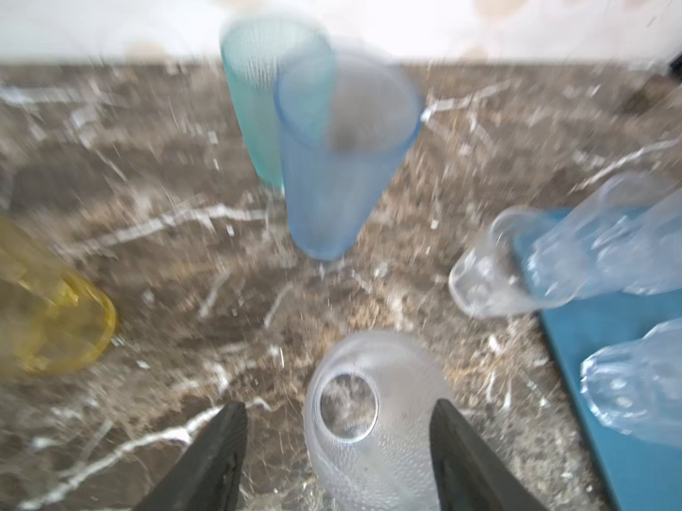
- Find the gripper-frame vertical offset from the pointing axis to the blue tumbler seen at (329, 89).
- Up: 3.7 in
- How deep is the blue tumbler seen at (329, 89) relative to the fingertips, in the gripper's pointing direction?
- Approximately 6.0 in
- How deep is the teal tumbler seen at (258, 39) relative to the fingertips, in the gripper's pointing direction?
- Approximately 8.0 in
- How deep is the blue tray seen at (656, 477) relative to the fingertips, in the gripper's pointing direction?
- Approximately 2.8 in
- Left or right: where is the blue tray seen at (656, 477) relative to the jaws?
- Right
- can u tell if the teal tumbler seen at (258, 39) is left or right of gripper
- Left
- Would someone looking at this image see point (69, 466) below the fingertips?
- Yes
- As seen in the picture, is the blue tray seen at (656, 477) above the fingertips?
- No
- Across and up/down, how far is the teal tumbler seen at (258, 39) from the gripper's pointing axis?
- Left: 2.3 in, up: 4.9 in
